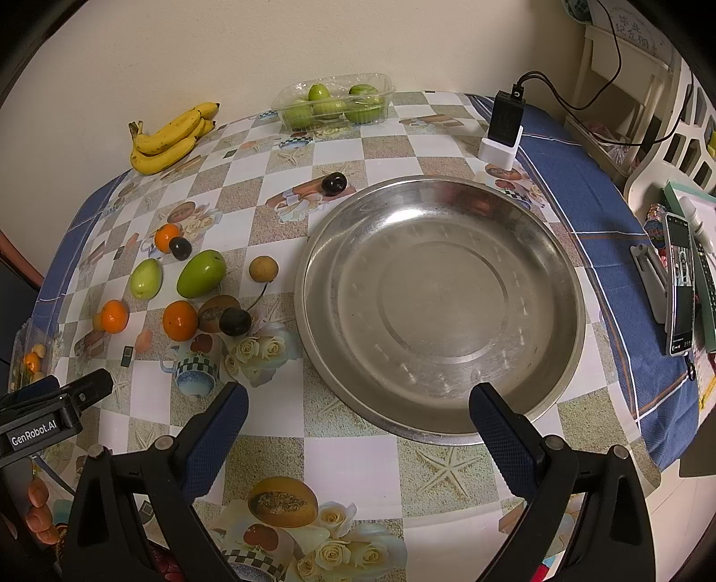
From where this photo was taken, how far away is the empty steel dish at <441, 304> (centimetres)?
Looks like 21.8 cm.
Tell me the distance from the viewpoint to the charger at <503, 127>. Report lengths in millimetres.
249 mm or so.
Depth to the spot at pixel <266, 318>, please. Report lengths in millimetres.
It's about 229 mm away.
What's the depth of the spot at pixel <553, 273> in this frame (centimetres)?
19.8 cm.
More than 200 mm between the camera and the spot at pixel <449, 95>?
Yes.
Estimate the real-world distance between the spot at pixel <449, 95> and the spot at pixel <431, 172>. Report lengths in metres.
Estimated: 0.289 m.
